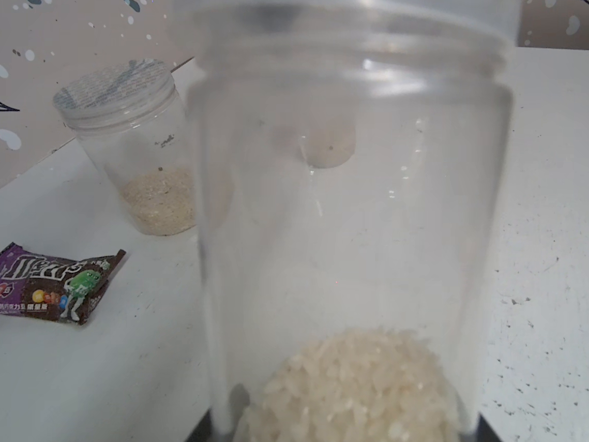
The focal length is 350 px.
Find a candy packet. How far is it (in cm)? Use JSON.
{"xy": [27, 283], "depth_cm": 26.8}
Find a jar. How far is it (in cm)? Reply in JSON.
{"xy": [120, 107], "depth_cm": 24.4}
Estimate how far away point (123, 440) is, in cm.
20.6
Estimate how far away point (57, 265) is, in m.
0.275
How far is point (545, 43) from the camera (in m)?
0.560
